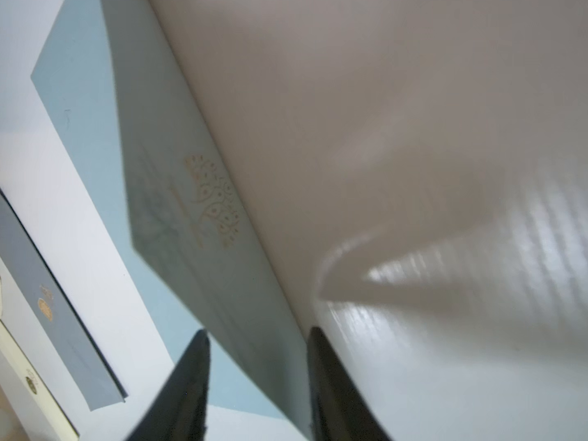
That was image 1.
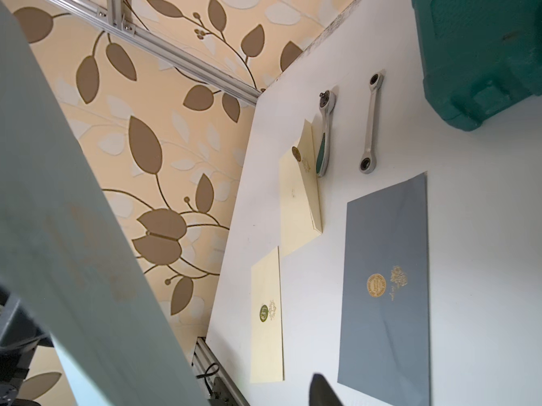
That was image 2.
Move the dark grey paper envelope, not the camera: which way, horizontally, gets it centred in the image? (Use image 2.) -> left
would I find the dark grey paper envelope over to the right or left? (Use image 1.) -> left
